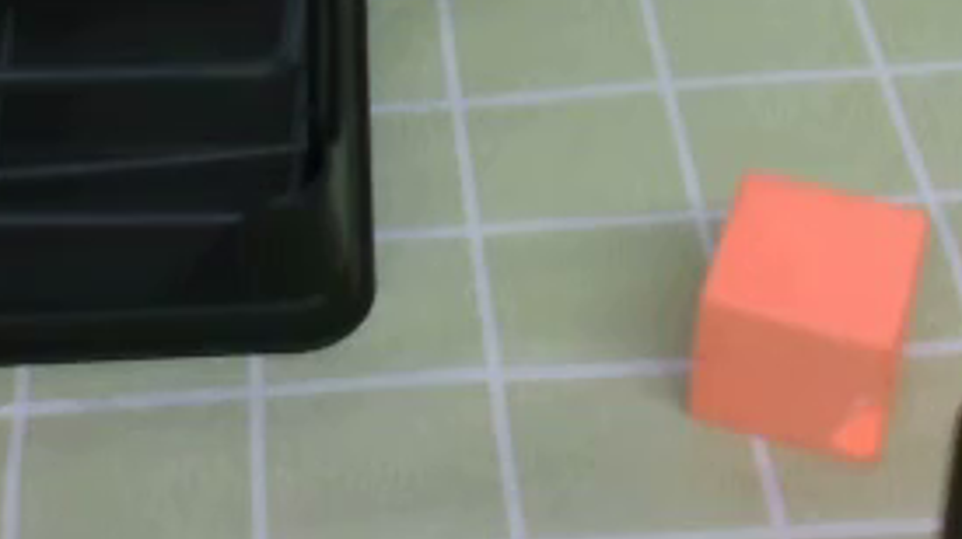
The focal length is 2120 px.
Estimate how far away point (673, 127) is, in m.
0.51
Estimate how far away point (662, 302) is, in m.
0.47
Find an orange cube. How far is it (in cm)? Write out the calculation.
Pixel: (813, 316)
Endpoints: (774, 442), (836, 191)
Size in the image = √((836 − 774)² + (442 − 191)²) = 259 px
Real size ≈ 5.3 cm
Depth = focal length × real size / size in the image = 2120 × 5.3 / 259 = 43.4 cm
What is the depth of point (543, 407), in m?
0.45
